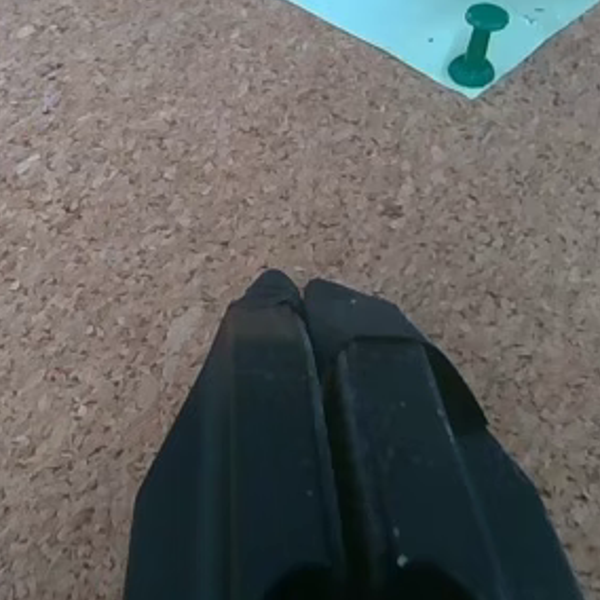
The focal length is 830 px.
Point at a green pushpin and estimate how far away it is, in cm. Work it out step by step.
Location: (472, 72)
Endpoints: (467, 87), (488, 5)
Size in pixels = sqrt((488 - 467)^2 + (87 - 5)^2) = 85 px
Real size ≈ 1.3 cm
Depth = focal length * real size / size in pixels = 830 * 1.3 / 85 = 12.7 cm
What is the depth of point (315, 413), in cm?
7.1
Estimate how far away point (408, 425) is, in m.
0.070
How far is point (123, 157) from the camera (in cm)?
12.7
